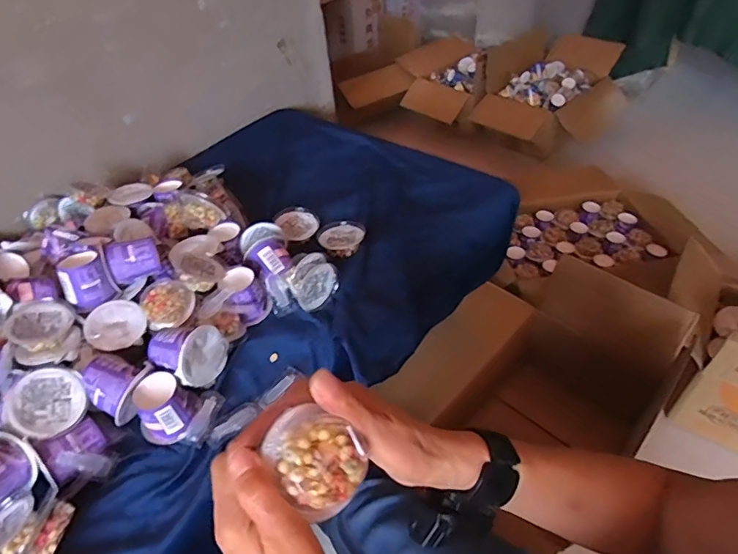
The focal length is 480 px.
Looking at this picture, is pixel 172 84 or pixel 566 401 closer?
pixel 172 84

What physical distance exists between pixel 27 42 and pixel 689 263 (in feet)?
4.253

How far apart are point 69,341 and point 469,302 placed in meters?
0.769

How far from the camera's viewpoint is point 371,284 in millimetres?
697

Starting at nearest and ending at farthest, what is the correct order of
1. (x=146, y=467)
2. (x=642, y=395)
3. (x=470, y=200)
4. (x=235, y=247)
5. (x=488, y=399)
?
(x=146, y=467) < (x=235, y=247) < (x=470, y=200) < (x=642, y=395) < (x=488, y=399)

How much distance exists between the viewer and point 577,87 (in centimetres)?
180.4

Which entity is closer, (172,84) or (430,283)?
(430,283)

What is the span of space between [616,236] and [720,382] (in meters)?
0.441

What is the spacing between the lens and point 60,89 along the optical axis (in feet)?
2.610

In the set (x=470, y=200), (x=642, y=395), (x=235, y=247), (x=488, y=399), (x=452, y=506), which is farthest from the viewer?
(x=488, y=399)

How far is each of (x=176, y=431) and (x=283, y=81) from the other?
853mm

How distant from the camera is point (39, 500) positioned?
478mm

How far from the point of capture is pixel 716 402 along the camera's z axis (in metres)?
0.933

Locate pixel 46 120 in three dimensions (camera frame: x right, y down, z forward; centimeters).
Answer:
(-53.0, -25.7, 79.3)

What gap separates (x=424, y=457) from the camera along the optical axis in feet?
1.073

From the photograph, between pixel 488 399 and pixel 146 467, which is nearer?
pixel 146 467

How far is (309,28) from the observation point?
1115mm

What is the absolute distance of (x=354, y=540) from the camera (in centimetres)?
66.7

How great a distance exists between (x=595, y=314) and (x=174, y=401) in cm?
79.1

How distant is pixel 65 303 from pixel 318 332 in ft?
1.039

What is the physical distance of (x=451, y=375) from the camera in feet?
3.601

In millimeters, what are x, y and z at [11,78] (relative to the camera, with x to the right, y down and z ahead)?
(-549, -305, 741)

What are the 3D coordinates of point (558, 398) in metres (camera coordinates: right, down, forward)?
(0.410, 0.261, 1.042)
